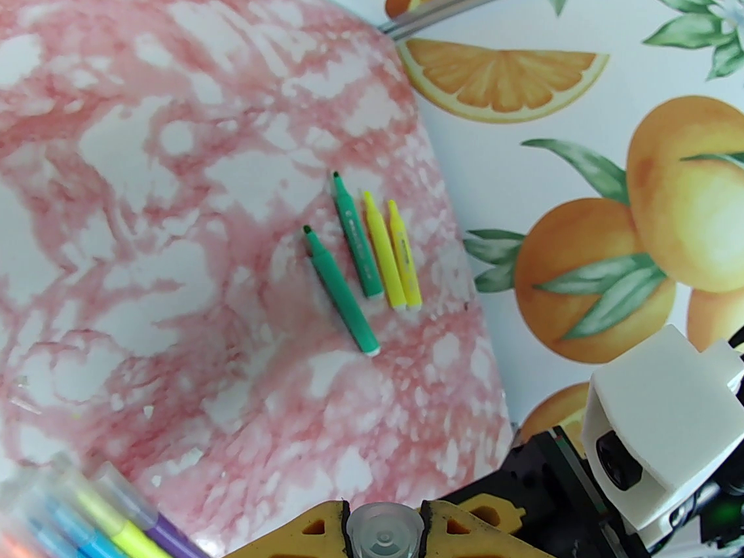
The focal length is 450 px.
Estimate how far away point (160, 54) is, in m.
0.24
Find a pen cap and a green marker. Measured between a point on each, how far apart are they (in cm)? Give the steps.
Pen cap: pixel (385, 532), depth ≈ 7.5 cm
Green marker: pixel (324, 264), depth ≈ 34.5 cm
Gap across the image ≈ 8.8 cm
Depth gap = 34.5 - 7.5 = 27.0 cm
Straight-line distance = √(gap across the image² + depth gap²) = √(8.8² + 27.0²) = 28.4 cm
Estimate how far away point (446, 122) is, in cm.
67.3
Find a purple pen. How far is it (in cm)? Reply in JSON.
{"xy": [105, 478], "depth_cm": 15.9}
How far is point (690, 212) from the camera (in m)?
0.54
